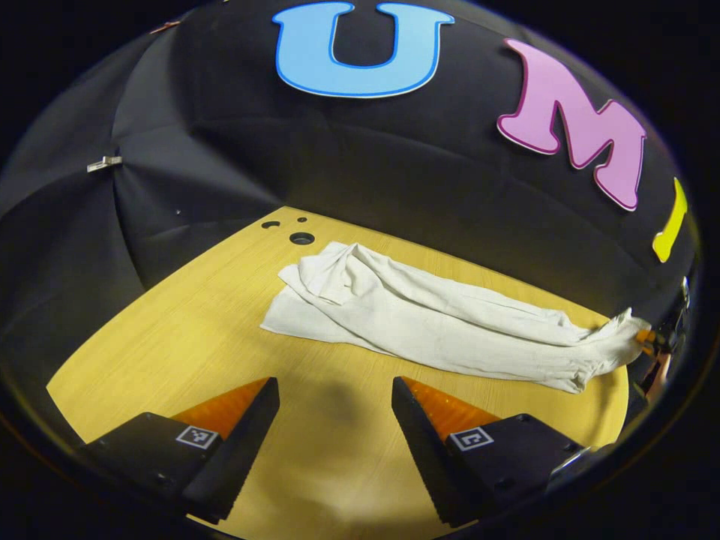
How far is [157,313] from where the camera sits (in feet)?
0.851

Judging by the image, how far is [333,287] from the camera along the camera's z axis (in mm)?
351

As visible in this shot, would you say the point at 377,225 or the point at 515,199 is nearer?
the point at 515,199

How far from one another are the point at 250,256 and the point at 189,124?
441mm

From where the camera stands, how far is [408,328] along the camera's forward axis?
0.327 m

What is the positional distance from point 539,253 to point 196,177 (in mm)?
845

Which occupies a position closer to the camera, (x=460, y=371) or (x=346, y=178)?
(x=460, y=371)

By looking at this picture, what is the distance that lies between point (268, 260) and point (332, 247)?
13.4 cm

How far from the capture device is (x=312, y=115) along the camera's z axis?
1.152 ft

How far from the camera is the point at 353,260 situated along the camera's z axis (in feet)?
1.240

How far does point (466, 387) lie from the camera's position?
0.266m

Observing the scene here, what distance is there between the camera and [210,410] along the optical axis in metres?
0.079

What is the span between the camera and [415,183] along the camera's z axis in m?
0.417

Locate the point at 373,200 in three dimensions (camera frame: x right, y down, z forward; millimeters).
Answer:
(31, -166, 488)

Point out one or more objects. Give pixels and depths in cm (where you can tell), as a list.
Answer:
- metal clip (104, 163)
- wooden table (173, 330): 24.7 cm

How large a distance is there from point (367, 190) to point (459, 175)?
0.189 m

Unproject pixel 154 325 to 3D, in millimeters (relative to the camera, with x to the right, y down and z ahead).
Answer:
(-293, 90, 242)

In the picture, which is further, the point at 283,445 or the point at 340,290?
the point at 340,290
